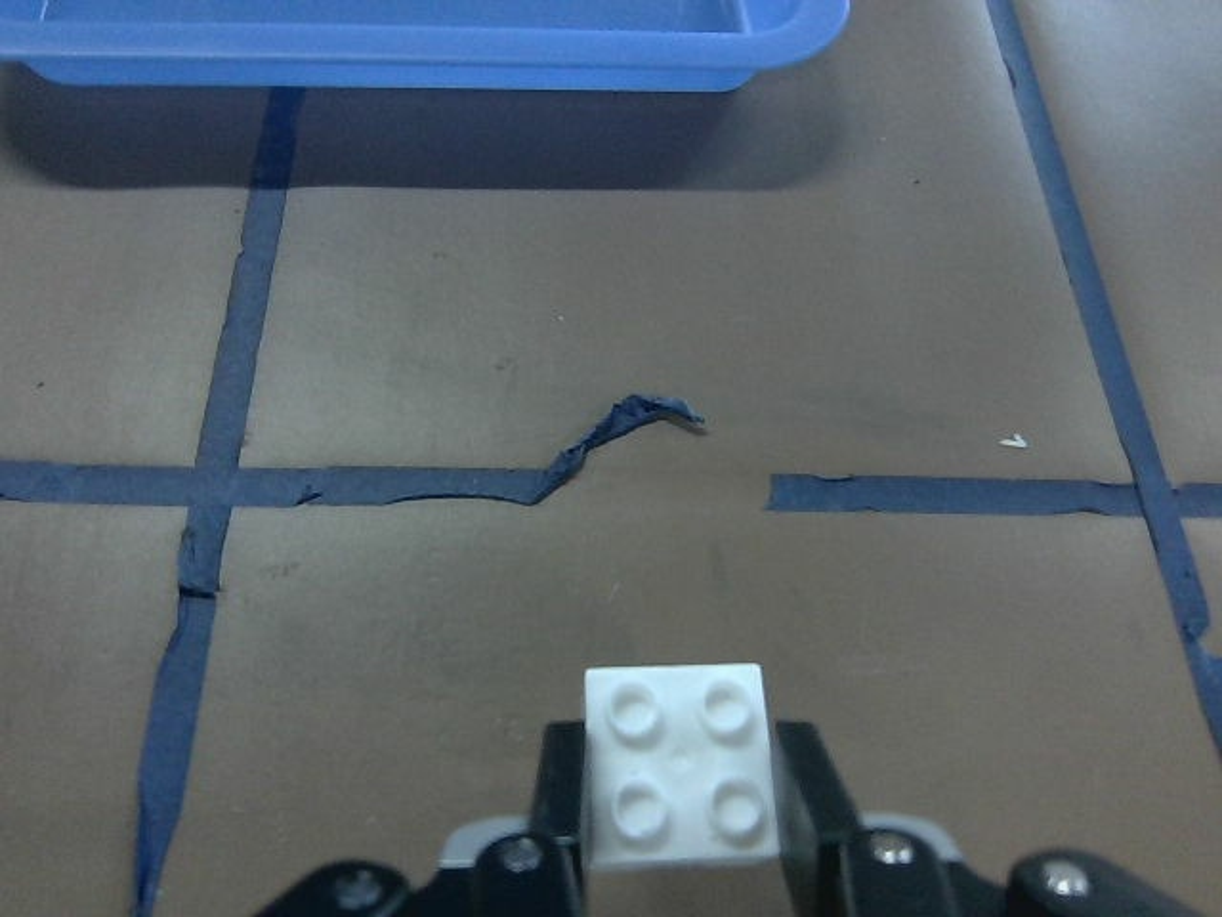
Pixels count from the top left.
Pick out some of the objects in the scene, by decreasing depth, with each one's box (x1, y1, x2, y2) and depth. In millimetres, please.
blue masking tape: [987, 0, 1222, 749], 235 mm
blue masking tape: [768, 474, 1140, 516], 226 mm
blue masking tape: [0, 395, 703, 510], 209 mm
blue masking tape: [136, 90, 302, 917], 188 mm

